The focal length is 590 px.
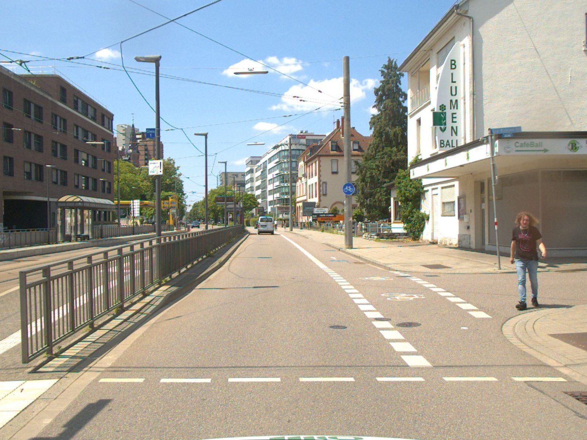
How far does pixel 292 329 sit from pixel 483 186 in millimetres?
18951

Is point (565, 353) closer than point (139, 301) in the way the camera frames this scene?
Yes

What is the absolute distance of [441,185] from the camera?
29557 millimetres

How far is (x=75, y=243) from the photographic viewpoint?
3738 cm

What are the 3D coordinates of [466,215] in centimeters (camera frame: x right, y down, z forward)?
(745, -17, 2558)

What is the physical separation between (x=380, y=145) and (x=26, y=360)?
51404mm

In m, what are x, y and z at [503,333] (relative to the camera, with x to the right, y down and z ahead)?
(2.80, 1.45, 7.94)

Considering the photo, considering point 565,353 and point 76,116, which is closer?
point 565,353

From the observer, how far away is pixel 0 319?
336 inches

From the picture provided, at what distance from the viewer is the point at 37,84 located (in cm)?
6630

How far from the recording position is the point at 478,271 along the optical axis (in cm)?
1635

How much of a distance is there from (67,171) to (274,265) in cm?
5614

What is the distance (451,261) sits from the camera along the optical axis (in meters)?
19.1

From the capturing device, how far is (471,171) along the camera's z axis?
2382 centimetres

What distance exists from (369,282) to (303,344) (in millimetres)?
6647

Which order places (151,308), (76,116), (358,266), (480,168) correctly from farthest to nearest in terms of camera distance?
(76,116)
(480,168)
(358,266)
(151,308)

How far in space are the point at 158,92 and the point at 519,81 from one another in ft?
58.0

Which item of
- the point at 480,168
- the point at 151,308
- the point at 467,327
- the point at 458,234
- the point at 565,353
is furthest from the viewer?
the point at 458,234

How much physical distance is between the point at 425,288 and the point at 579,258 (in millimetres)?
8406

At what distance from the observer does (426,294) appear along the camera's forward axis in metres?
11.4

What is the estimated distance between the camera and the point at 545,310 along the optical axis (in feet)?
31.6

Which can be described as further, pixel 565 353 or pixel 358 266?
pixel 358 266

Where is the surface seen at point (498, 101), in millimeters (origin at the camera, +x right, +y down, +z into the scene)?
(8660, -4776, 25171)
